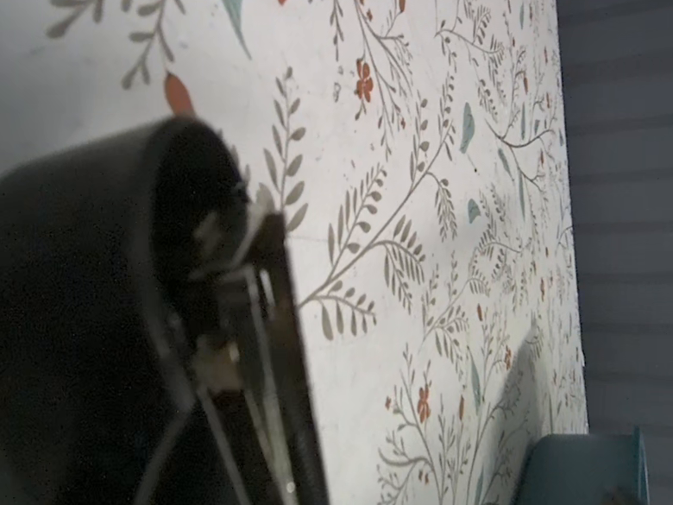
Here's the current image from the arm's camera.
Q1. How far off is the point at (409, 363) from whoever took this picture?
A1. 21.2 centimeters

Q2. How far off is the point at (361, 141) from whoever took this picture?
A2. 18.2 centimeters

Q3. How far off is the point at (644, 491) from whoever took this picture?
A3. 33.5 centimeters

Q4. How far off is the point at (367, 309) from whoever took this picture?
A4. 18.4 centimeters

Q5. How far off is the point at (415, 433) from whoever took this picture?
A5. 21.7 centimeters

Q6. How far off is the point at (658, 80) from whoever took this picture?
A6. 62.8 centimeters

